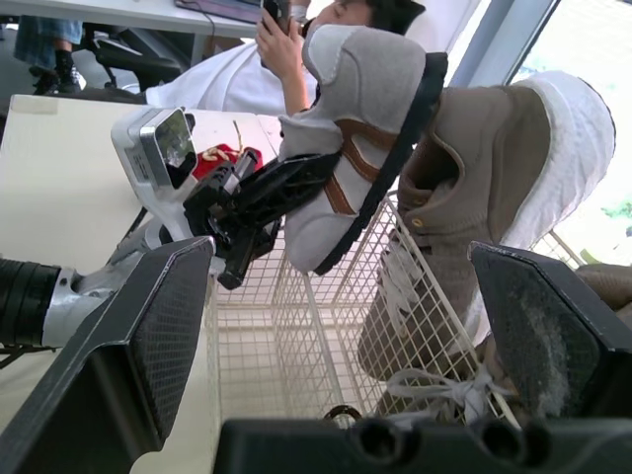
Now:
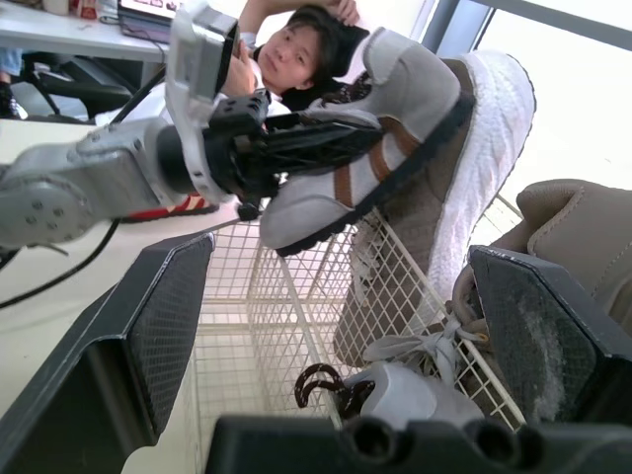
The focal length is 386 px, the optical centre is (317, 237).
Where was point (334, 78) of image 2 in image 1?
hidden
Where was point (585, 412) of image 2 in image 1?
on the gripper
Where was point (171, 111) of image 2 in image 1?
moved
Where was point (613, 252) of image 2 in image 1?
out of view
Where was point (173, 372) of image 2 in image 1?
on the gripper
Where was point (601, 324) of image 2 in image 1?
on the gripper
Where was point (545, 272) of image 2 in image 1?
on the gripper
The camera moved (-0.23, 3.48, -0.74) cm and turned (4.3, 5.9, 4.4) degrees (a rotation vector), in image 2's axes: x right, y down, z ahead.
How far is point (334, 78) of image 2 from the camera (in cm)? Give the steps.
Same point in image 1: hidden, so can't triangulate
Estimated depth ≈ 96.8 cm
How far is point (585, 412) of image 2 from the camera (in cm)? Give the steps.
Same point in image 1: it moves with the camera, so can't triangulate
Estimated depth ≈ 6.2 cm
